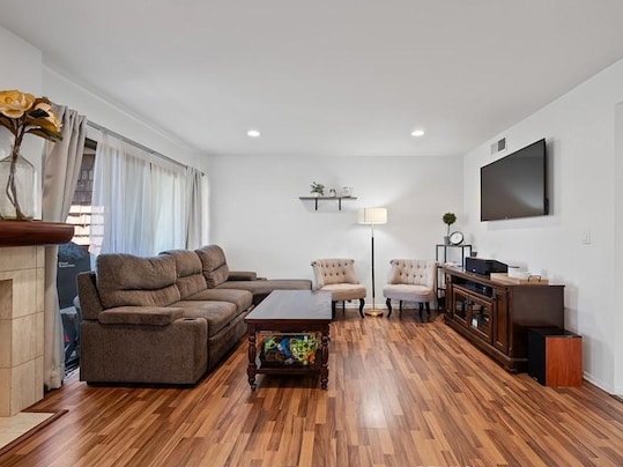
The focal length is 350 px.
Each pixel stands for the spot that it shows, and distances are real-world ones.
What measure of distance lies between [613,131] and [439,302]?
3.52 meters

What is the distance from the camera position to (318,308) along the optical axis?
3146 mm

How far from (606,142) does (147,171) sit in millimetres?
4628

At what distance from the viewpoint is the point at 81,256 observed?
3571 mm

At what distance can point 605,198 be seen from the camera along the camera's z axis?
2.66 m

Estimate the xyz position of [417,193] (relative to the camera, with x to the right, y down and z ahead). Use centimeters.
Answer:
(180, -67, 578)

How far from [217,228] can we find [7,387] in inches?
147

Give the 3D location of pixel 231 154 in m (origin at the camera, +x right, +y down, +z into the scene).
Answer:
(-1.31, -1.31, 5.86)

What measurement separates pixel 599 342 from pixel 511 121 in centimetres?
251

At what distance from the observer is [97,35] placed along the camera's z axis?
2396 millimetres

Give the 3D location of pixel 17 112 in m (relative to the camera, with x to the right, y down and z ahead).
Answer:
(-1.82, -0.75, 2.27)

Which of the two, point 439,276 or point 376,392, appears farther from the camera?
point 439,276

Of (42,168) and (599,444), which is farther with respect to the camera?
(42,168)

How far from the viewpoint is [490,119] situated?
3.88 metres

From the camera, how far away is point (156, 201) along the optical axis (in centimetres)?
455

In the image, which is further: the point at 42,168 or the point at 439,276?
the point at 439,276

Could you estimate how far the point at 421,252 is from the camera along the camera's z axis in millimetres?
5763

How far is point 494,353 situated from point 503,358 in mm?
178

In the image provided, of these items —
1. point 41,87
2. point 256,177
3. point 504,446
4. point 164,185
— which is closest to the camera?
point 504,446

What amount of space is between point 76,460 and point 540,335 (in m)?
3.35

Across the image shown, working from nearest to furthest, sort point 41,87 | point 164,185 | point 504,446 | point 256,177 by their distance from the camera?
point 504,446 → point 41,87 → point 164,185 → point 256,177

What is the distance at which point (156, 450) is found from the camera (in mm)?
2012

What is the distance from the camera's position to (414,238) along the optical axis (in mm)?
5767
